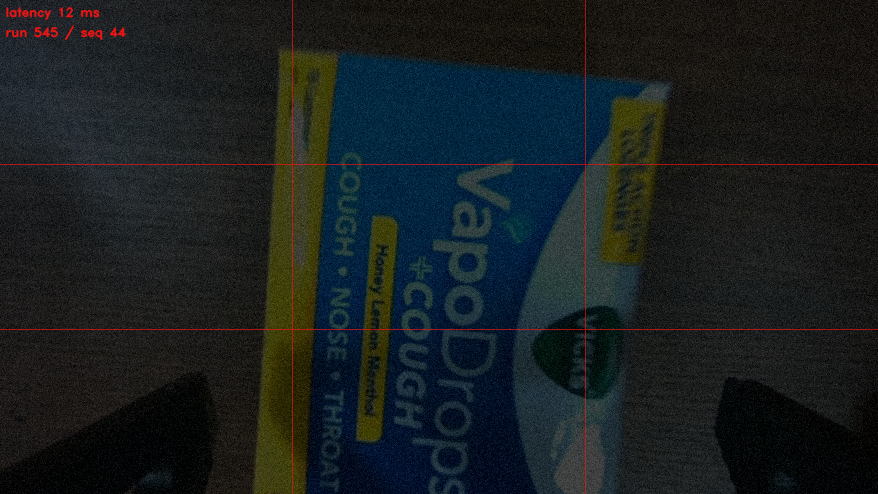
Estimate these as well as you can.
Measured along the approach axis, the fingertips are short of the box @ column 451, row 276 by 1.9 centimeters.
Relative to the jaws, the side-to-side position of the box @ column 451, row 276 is 0.6 centimeters left.
